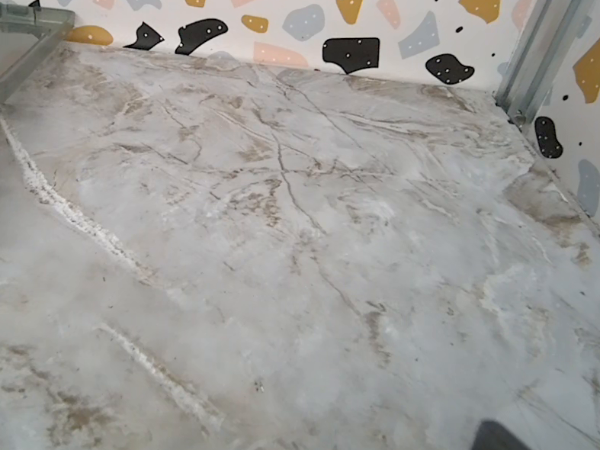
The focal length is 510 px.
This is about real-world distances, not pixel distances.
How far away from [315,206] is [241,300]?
0.089 metres

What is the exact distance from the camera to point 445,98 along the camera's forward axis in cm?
47.3

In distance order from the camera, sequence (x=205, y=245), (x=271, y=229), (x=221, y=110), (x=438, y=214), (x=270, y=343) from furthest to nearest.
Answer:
(x=221, y=110) → (x=438, y=214) → (x=271, y=229) → (x=205, y=245) → (x=270, y=343)

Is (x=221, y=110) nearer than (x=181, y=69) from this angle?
Yes

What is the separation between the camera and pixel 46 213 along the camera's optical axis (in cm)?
27.0

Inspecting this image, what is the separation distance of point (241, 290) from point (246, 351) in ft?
0.109

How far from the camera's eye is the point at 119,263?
0.258 m

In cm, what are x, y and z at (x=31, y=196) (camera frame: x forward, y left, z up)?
(27.5, 15.5, 1.5)

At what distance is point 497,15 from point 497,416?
371 millimetres

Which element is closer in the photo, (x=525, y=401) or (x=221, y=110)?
(x=525, y=401)

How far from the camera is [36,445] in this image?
19.0cm

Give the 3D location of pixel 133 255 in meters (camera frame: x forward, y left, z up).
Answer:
(0.264, 0.089, -0.014)

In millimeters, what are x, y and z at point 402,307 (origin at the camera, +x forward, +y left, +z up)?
(284, -50, -38)

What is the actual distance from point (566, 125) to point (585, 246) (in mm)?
182

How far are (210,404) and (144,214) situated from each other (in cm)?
11.3

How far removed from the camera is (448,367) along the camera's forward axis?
10.42 inches

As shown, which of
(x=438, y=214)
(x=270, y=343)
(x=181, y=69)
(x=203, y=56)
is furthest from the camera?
(x=203, y=56)

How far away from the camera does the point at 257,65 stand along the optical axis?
0.455 meters

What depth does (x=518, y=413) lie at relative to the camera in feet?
0.841

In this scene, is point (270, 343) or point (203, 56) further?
point (203, 56)

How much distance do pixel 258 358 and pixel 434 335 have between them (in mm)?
91

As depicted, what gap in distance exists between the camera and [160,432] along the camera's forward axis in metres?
0.206

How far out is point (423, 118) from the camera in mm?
437
